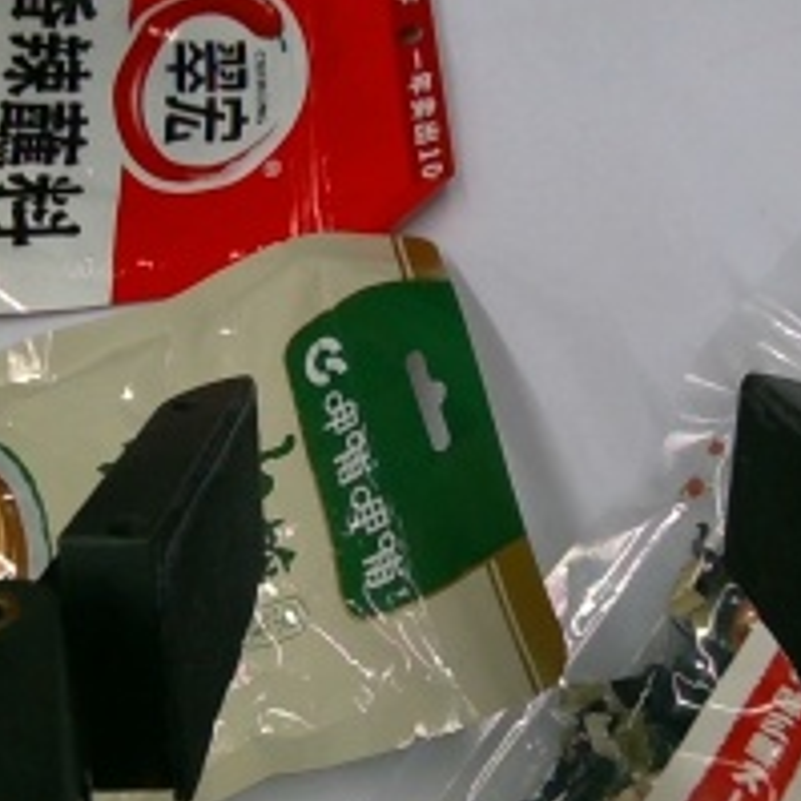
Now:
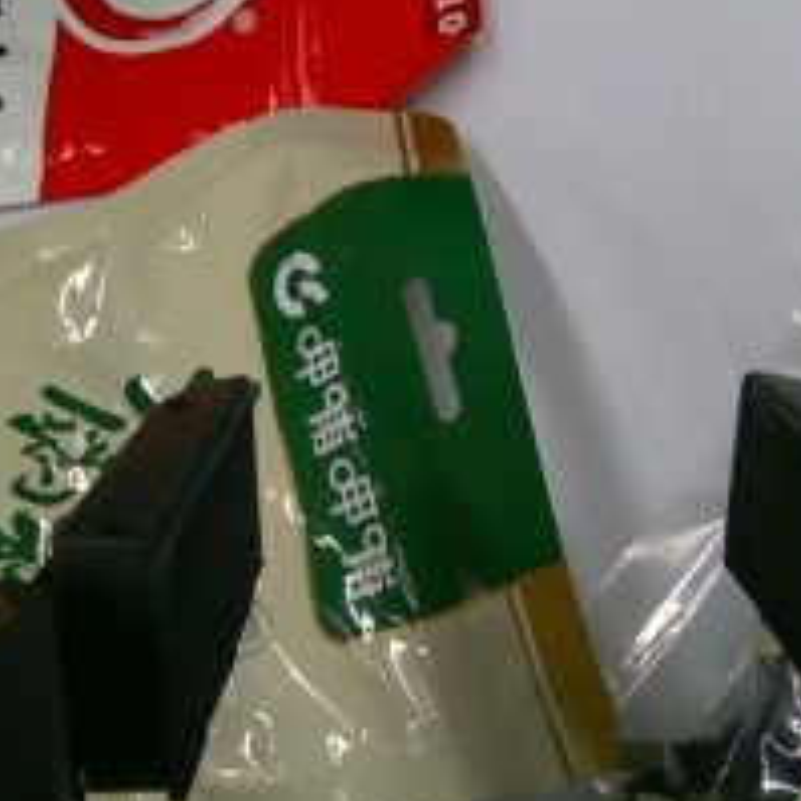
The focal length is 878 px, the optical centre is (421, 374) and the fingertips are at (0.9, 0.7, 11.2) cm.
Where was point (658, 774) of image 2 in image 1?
[600, 702]
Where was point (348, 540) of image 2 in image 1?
[366, 545]
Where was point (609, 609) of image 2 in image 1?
[562, 596]
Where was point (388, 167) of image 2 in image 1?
[391, 274]
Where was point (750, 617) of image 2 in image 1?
[663, 590]
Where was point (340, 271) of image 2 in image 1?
[356, 349]
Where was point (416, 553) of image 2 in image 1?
[419, 549]
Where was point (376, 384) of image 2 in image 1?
[386, 430]
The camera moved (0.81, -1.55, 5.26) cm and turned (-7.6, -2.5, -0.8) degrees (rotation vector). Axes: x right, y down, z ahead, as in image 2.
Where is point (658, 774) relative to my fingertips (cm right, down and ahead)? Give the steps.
Match in image 1: (600, 702)
Lens distortion: small
Corrected for the turn = (600, 702) rotated by (7.6, 2.5, 0.8) degrees = (629, 580)
Disparity in y = 580 - 774 = -194 px
Pixels from centre = 580 - 374 = 206 px
Depth = (focal length * move down - pixels from centre * move ahead) / disparity = (878 * (-1.55) - 206 * 5.26) / (-194) = (-1360.9 - 1083.56) / (-194) = -2444.46 / (-194) = 12.6 cm
Right of the camera = (x - centre x) * depth / focal length = (658 - 421) * 12.6 / 878 = 3.4 cm
Down from the camera = (y - centre y) * depth / focal length = (774 - 374) * 12.6 / 878 = 5.7 cm
Offset = (right, down, depth) - fingertips = (3.4, 5.7, 12.6) - (0.9, 0.7, 11.2) = (2.5, 5.0, 1.4) cm
Would closing now pinch that exact spot? no
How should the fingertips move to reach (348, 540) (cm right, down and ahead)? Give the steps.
Match in image 1: (366, 545)
Lens distortion: small
Corrected for the turn = (366, 545) rotated by (7.6, 2.5, 0.8) degrees = (403, 426)
Disparity in y = 426 - 540 = -114 px
Pixels from centre = 426 - 374 = 52 px
Depth = (focal length * move down - pixels from centre * move ahead) / disparity = (878 * (-1.55) - 52 * 5.26) / (-114) = (-1360.9 - 273.52) / (-114) = -1634.42 / (-114) = 14.3 cm
Right of the camera = (x - centre x) * depth / focal length = (348 - 421) * 14.3 / 878 = -1.2 cm
Down from the camera = (y - centre y) * depth / focal length = (540 - 374) * 14.3 / 878 = 2.7 cm
Offset = (right, down, depth) - fingertips = (-1.2, 2.7, 14.3) - (0.9, 0.7, 11.2) = (-2.1, 2.0, 3.1) cm
Would closing now pinch that exact spot? no
